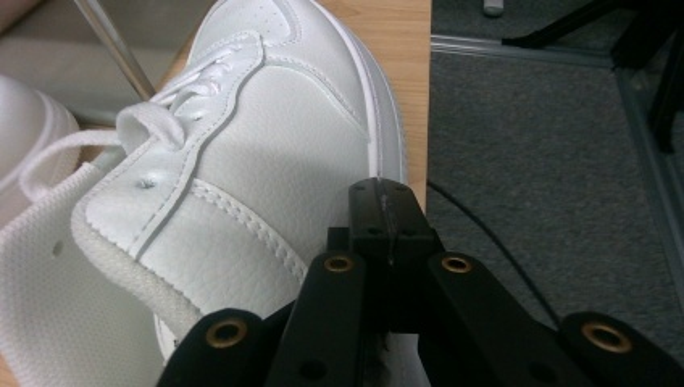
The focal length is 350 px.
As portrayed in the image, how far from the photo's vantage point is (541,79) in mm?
1085

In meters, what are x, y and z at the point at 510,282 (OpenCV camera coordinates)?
(0.378, 0.201, 0.779)

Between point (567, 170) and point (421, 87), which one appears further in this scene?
point (567, 170)

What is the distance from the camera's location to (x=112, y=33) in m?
0.173

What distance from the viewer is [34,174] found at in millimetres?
188

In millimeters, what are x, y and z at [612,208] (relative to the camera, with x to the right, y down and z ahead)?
(668, 39, 857)

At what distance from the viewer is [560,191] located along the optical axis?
88.6 centimetres

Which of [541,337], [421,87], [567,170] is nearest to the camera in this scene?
[541,337]

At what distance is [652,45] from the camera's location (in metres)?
1.032

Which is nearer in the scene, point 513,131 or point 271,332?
point 271,332

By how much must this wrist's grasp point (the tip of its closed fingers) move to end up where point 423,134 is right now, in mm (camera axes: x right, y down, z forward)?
(45, -45, 119)

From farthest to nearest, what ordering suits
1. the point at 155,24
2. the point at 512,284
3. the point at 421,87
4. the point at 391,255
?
the point at 512,284, the point at 155,24, the point at 421,87, the point at 391,255

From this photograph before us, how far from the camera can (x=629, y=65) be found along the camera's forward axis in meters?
1.090

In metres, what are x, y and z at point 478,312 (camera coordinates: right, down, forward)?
(0.023, 0.020, 0.059)

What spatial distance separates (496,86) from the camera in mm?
1075

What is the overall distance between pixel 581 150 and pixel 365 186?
105.7 centimetres

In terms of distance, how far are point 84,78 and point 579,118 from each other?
1158 millimetres

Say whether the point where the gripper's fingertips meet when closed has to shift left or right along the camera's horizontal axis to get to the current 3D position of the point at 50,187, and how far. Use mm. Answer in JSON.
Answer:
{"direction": "left", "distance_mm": 173}

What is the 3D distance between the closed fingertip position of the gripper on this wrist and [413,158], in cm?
11.8

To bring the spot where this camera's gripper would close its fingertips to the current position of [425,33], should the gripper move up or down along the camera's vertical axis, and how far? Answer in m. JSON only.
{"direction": "up", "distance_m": 0.138}

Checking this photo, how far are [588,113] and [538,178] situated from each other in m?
0.299

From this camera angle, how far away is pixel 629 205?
0.859 m

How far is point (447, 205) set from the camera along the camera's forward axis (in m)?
0.882

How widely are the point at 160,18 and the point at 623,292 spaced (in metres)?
0.968

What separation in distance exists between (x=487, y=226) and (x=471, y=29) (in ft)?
2.473

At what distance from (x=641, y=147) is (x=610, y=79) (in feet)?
0.884

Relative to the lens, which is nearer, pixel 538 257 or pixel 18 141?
pixel 18 141
